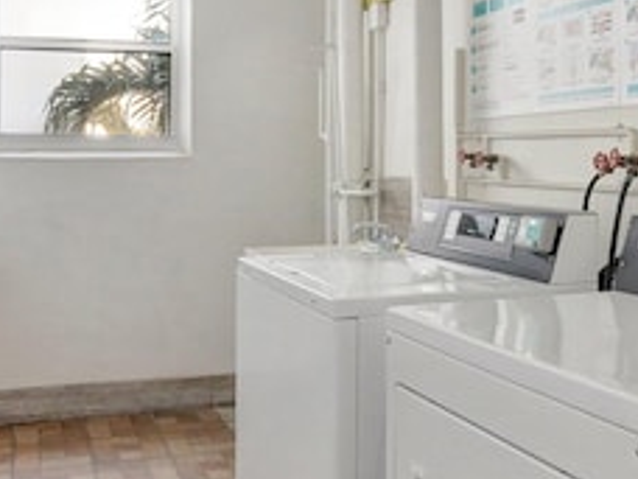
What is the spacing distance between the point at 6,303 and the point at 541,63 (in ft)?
8.05

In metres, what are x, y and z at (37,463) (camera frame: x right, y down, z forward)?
(-1.06, 0.83, 3.17)

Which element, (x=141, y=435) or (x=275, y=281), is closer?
(x=275, y=281)

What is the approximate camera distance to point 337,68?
3.54m

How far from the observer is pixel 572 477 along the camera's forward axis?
3.32ft

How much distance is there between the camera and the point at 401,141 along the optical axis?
3.33 meters

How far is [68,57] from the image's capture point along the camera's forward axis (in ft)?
12.1

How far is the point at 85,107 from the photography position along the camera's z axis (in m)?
3.74

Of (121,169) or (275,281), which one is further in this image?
(121,169)

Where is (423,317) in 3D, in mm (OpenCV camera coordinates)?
(167, 122, 1362)

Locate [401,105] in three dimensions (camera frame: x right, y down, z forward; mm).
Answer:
(322, -538, 3270)

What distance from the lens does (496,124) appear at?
2605 mm

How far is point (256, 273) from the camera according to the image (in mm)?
2022

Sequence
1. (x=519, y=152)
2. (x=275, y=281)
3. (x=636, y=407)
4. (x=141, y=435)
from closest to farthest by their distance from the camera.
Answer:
(x=636, y=407) < (x=275, y=281) < (x=519, y=152) < (x=141, y=435)

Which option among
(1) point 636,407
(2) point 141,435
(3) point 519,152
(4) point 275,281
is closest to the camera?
(1) point 636,407

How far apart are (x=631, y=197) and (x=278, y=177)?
83.4 inches

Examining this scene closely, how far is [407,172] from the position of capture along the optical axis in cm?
331

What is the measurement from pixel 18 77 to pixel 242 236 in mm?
1239

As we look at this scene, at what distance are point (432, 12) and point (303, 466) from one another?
1650mm

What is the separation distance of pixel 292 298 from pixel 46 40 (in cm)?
242

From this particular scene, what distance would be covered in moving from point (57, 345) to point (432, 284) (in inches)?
94.6

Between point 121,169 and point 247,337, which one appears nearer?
point 247,337

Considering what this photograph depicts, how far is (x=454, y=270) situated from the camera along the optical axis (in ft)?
6.52
